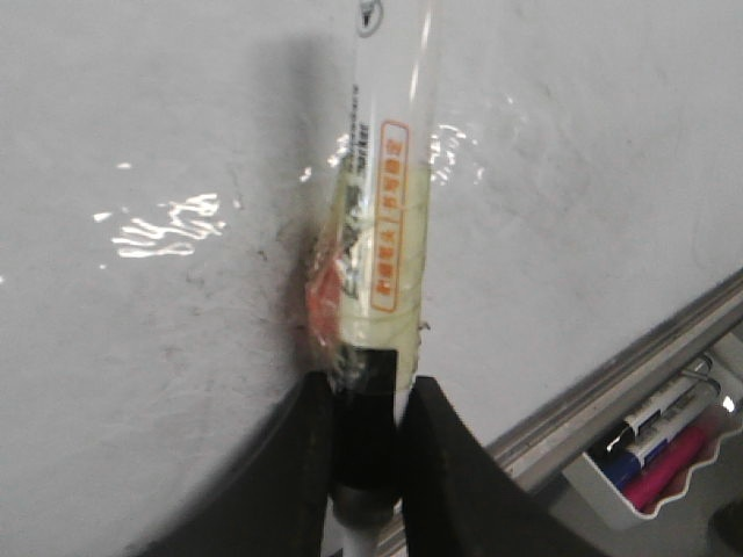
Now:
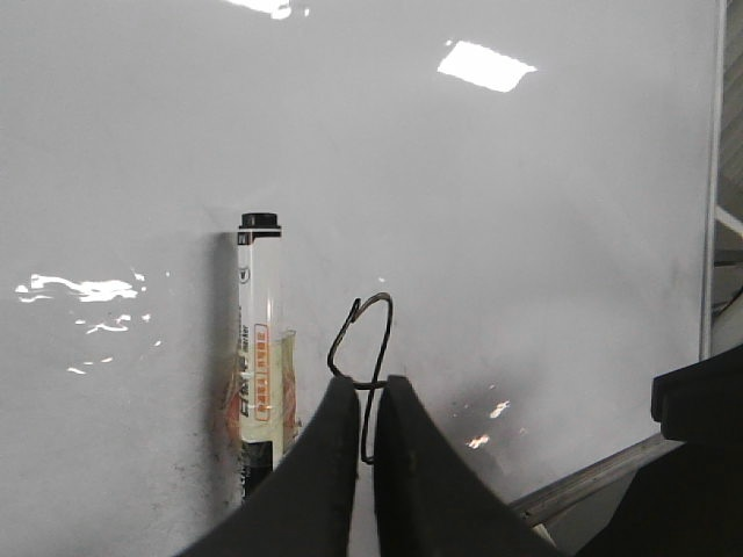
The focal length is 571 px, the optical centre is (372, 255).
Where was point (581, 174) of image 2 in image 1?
out of view
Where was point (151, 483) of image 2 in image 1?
[155, 305]
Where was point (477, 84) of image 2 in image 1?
out of view
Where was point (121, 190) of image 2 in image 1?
out of view
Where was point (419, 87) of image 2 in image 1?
out of view
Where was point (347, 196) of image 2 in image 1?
out of view
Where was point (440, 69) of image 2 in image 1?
out of view
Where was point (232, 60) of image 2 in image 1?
out of view
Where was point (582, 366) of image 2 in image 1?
out of view
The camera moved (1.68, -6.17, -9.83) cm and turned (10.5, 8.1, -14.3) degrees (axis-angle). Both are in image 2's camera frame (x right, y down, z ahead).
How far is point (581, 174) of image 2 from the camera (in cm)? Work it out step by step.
Same point in image 1: out of view, so can't triangulate
Depth: about 39.1 cm
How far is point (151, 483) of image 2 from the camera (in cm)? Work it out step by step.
Same point in image 1: (155, 305)
Lens distortion: small
Without the rotation = (155, 305) rotated by (-10.5, -8.1, 14.3) degrees = (30, 348)
Parallax in y = 348 - 483 = -135 px
Pixels from centre = 348 - 255 = 93 px
Depth = (focal length * move down - pixels from centre * move ahead) / parallax = (571 * (-6.17) - 93 * (-9.83)) / (-135) = (-3523.07 - (-914.19)) / (-135) = -2608.88 / (-135) = 19.3 cm
